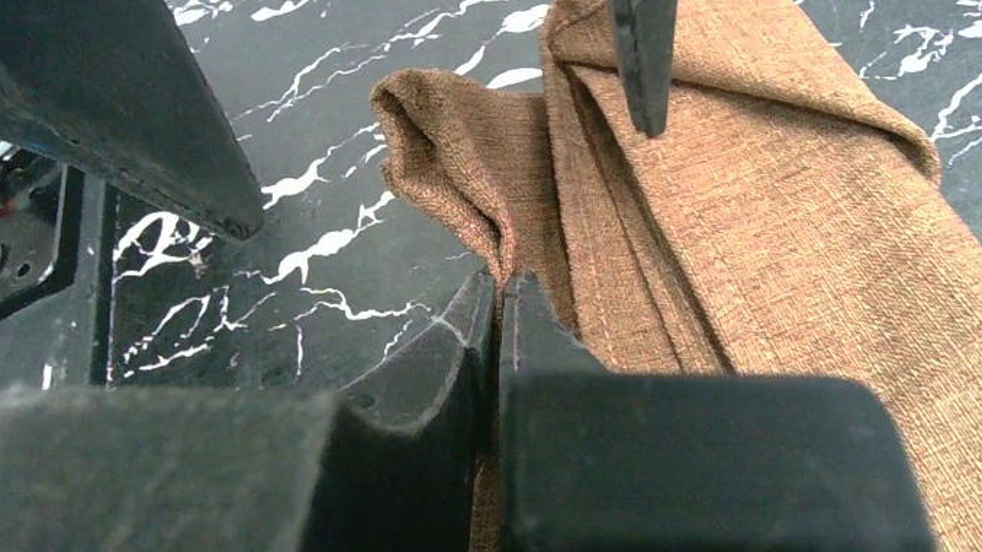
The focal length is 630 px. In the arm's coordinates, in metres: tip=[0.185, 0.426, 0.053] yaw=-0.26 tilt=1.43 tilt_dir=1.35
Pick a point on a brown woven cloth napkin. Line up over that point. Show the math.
Brown woven cloth napkin: at (747, 244)
Spot straight below the gripper: (541, 337)
Error right in the picture ≈ 0.058 m
Error up in the picture ≈ 0.013 m
Picture right, in the arm's axes = (cos(yaw), sin(yaw)) = (cos(-0.26), sin(-0.26)) = (0.966, -0.257)
Picture up, in the arm's axes = (-sin(yaw), cos(yaw)) = (0.257, 0.966)
Move = error right × picture right + error up × picture up = 0.058 × (0.966, -0.257) + 0.013 × (0.257, 0.966) = (0.059, -0.002) m
New position = tip + move = (0.185, 0.426) + (0.059, -0.002) = (0.244, 0.424) m
Length of the move = √(0.059² + (-0.002)²) = 0.059 m
Lined up to begin with (within 0.02 m)? 0.059 ≥ 0.02, so no
